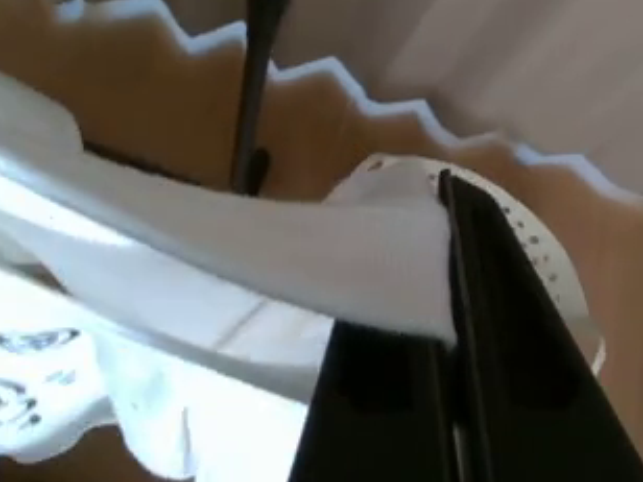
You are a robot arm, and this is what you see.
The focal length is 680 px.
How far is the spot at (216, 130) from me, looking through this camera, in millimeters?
1373 mm from the camera.
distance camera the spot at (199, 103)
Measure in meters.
1.382 m or so.
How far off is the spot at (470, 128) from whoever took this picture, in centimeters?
The depth is 142.4 cm.
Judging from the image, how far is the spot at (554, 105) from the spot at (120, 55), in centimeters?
Roughly 86.3 cm in a straight line.
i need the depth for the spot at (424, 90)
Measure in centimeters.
It's about 136.3 cm away.
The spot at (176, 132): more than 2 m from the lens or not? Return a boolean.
false
